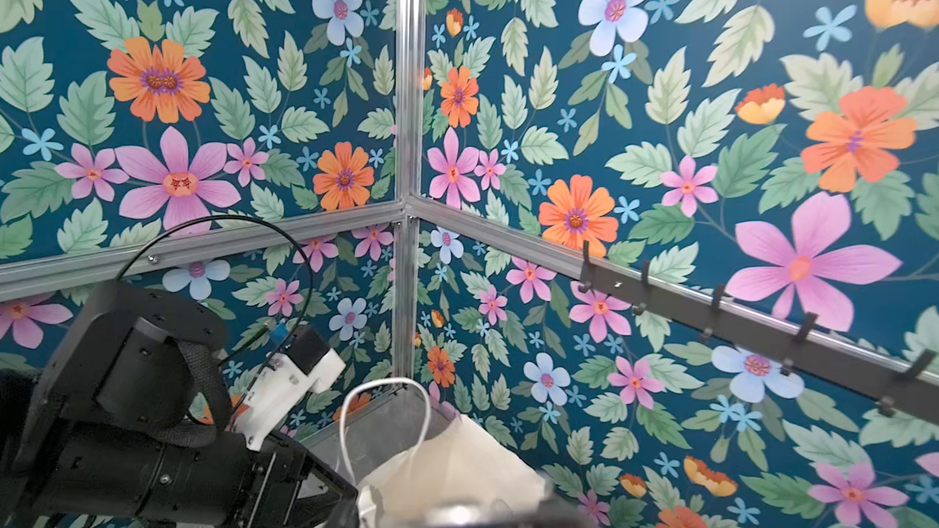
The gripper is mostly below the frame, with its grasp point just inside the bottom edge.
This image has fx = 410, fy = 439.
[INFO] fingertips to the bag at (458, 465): 0.399 m
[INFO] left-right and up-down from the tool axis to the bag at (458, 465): right: 0.020 m, then down: 0.293 m
